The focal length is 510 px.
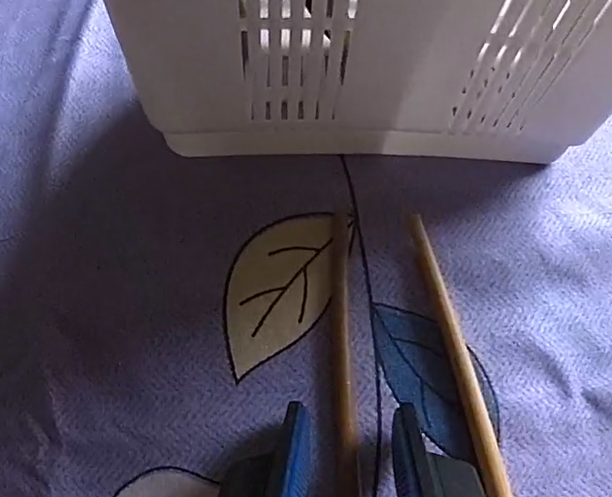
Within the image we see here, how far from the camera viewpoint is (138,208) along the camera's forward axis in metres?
0.147

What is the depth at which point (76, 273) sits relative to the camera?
13.8 cm

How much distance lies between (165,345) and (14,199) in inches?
2.86

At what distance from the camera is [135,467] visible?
4.72 inches

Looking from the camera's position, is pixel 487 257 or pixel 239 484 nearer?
pixel 239 484

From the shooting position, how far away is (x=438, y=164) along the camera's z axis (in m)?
0.156

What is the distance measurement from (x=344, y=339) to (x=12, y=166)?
4.86 inches

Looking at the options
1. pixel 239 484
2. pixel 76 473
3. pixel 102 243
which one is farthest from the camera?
pixel 102 243

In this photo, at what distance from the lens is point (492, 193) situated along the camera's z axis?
15.3 cm

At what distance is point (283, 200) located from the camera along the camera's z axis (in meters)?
0.149

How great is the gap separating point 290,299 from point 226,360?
0.024 m

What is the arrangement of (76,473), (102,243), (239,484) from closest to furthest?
(239,484), (76,473), (102,243)

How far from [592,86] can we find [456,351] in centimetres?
8.1

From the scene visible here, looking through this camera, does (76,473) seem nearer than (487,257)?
Yes

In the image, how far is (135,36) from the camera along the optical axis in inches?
4.00

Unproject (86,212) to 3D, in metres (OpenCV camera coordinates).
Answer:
(-0.067, -0.012, 0.146)

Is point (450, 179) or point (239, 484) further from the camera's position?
point (450, 179)

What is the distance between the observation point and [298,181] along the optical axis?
151 millimetres

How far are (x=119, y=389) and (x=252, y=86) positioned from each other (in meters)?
0.085

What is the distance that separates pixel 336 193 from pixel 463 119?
43 millimetres

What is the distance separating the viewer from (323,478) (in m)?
0.121

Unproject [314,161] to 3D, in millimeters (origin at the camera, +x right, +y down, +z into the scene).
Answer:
(2, -26, 154)

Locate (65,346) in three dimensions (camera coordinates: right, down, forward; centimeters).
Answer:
(-6.8, 2.6, 13.1)
